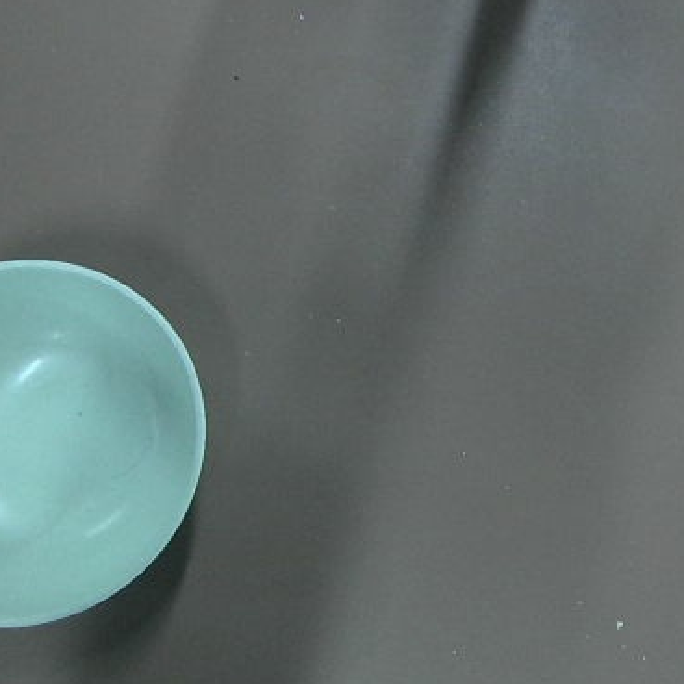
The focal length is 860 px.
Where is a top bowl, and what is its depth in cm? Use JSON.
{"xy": [26, 421], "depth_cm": 36.8}
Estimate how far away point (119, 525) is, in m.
0.355
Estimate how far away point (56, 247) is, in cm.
38.7
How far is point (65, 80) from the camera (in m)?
0.400
